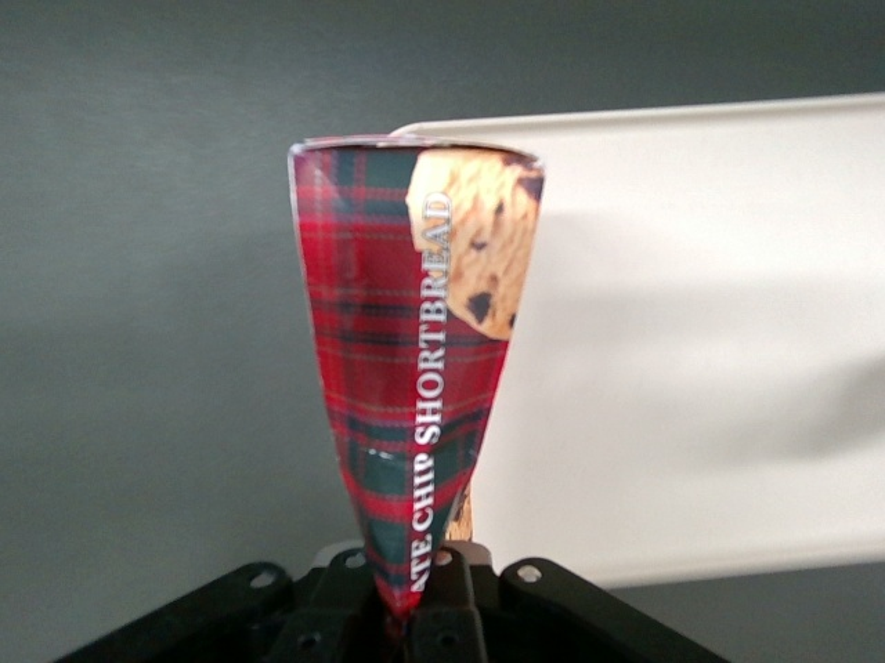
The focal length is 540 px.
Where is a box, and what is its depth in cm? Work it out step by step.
Location: (415, 359)
Opposite edges: (383, 601), (418, 141)
Size in the image = √((418 - 383)² + (601 - 141)²) = 461 px
Real size ≈ 8.6 cm
Distance from the camera = focal length × real size / size in the image = 540 × 8.6 / 461 = 10.1 cm
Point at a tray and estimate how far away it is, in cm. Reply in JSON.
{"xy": [692, 344], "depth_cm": 30.7}
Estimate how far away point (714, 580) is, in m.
0.340
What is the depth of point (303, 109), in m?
0.269
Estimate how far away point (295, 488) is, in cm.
31.0
